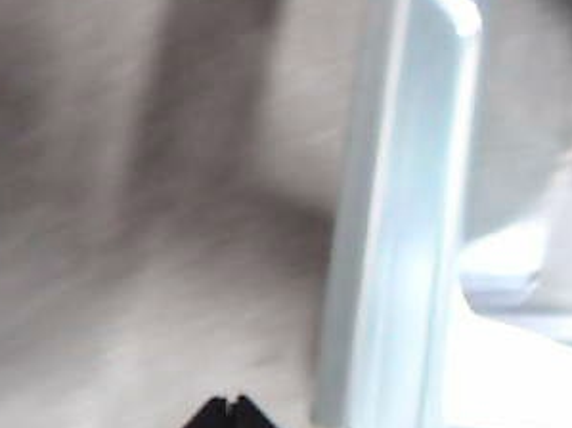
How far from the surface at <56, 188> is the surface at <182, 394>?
Straight line: 2.2 in.
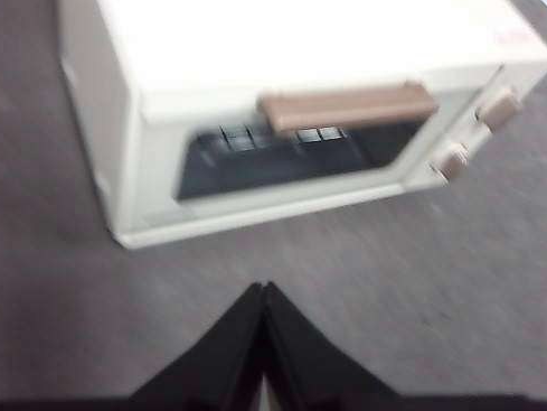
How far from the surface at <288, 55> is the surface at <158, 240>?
Straight line: 7.7 in.
